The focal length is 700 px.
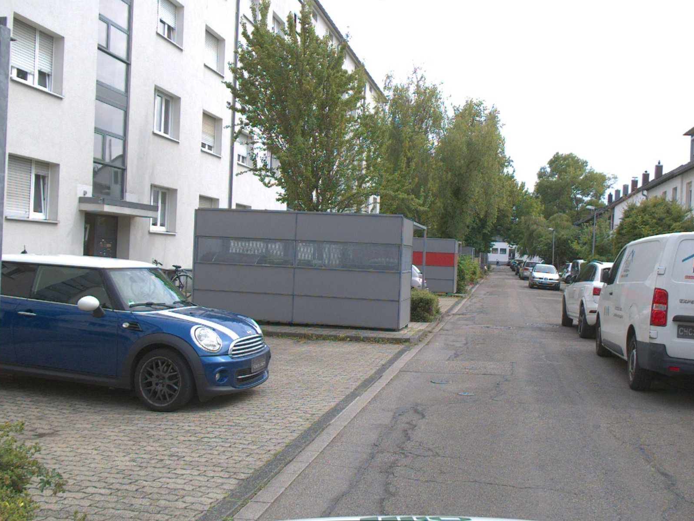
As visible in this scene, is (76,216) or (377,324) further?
(76,216)

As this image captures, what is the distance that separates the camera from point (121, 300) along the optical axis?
7382 mm

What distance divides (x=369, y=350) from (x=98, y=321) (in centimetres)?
547

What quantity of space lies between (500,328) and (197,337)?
9.92 metres

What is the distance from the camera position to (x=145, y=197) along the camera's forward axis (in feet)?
67.7

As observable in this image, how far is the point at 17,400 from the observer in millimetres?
7231

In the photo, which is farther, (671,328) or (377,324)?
(377,324)

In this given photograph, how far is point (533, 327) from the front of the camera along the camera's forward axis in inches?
641

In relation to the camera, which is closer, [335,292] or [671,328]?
[671,328]

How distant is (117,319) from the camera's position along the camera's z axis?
7211mm

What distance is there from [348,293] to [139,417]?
7982 millimetres

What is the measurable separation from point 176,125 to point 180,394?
1698cm

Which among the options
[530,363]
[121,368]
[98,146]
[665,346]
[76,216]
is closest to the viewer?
[121,368]

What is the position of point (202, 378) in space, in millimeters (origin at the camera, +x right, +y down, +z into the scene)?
(-1425, 1107, 6980)

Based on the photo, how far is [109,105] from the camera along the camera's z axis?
1944 cm

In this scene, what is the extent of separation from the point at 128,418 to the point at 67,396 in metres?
1.22

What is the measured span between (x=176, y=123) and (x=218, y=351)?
1689 centimetres

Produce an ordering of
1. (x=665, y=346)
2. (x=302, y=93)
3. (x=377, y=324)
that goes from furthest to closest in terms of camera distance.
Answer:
(x=302, y=93) > (x=377, y=324) > (x=665, y=346)

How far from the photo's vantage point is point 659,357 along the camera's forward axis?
7.77 m

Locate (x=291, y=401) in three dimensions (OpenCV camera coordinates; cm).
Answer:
(-58, 142, 745)

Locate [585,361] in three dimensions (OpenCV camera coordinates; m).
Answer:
(3.75, 1.51, 10.87)

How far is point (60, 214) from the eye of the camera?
16865 mm

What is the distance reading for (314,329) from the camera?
13856 mm
